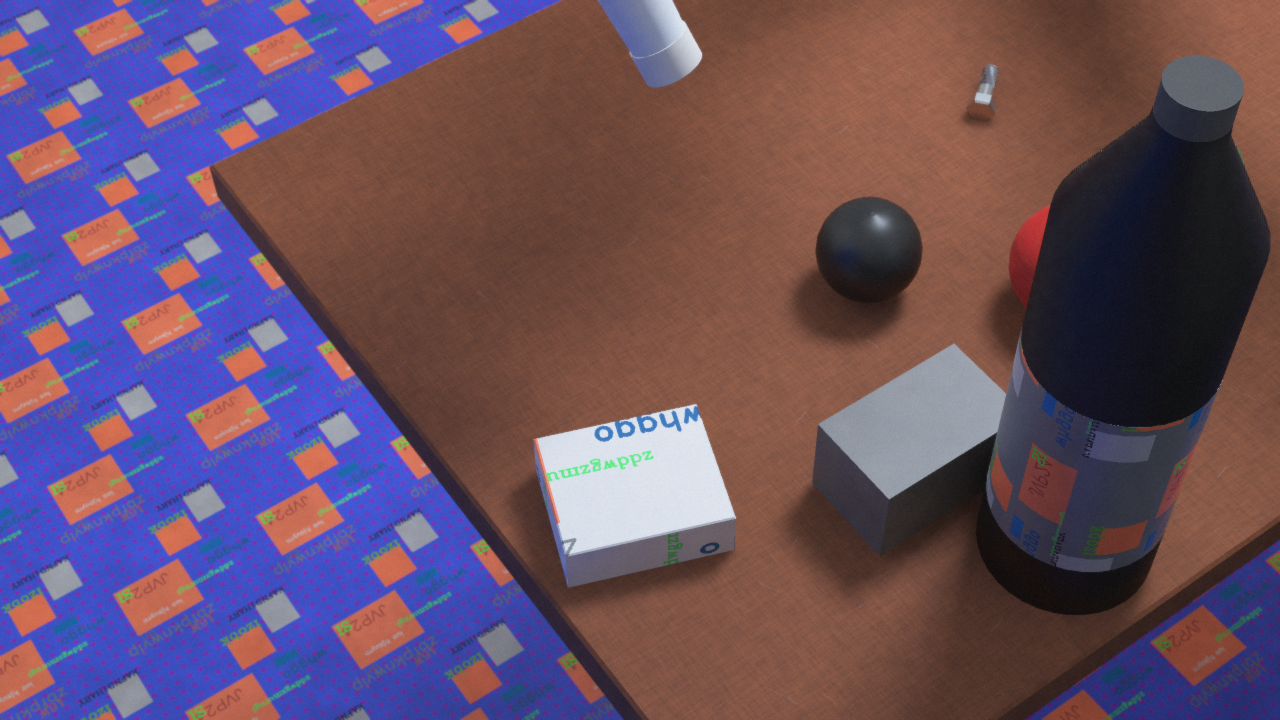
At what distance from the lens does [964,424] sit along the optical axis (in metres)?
0.914

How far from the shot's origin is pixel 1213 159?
700 mm

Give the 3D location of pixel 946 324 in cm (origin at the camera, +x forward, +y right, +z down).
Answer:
(102.0, 16.8, -2.0)

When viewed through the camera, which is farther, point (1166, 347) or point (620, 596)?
point (620, 596)

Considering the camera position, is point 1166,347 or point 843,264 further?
point 843,264

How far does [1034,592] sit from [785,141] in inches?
13.29

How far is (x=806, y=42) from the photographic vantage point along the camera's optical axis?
3.815 ft

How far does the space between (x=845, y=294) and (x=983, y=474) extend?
0.133m

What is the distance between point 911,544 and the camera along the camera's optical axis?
932mm

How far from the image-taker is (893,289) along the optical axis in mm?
1000

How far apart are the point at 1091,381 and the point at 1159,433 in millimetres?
44

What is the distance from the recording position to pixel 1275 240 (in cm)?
105.5

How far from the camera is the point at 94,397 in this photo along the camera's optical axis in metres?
1.957

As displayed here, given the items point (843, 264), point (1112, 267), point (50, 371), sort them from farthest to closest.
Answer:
point (50, 371) → point (843, 264) → point (1112, 267)

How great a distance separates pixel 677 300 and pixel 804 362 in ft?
0.268

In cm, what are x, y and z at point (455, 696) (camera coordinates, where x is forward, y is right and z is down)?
(173.3, -17.2, 31.4)

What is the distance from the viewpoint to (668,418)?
3.102ft
